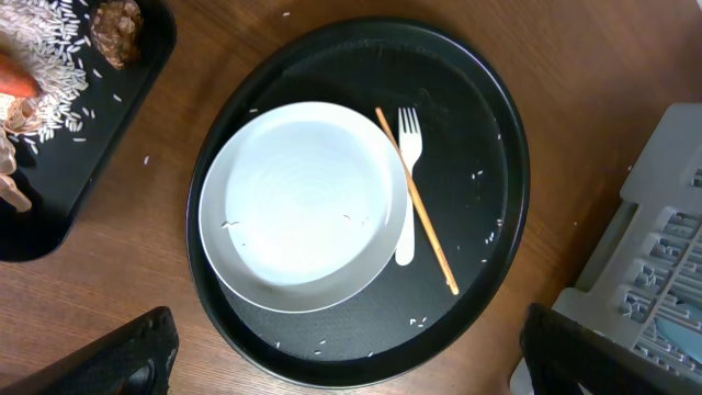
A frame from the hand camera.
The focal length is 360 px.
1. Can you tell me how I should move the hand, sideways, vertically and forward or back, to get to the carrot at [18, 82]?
Estimate: 21 centimeters to the left, 4 centimeters up and 16 centimeters forward.
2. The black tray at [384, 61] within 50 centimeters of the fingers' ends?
yes
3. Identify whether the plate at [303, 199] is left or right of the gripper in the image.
Confirmed: left.
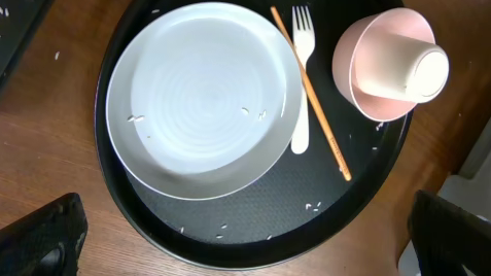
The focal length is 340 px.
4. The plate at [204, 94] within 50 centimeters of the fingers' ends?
yes
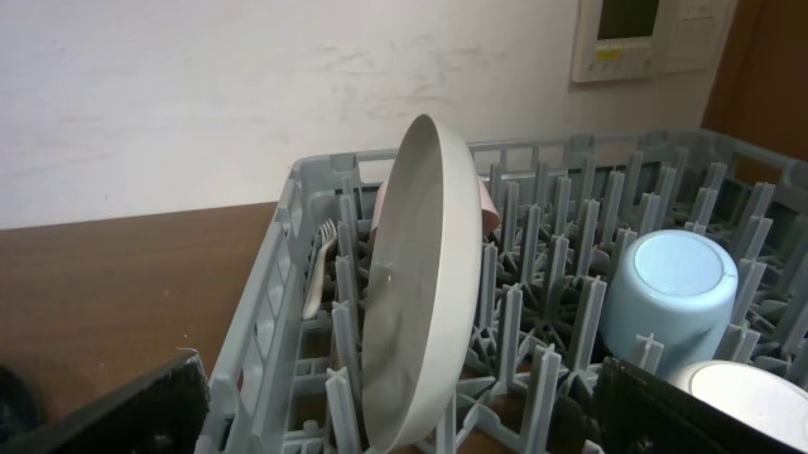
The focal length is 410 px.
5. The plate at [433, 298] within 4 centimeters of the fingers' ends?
no
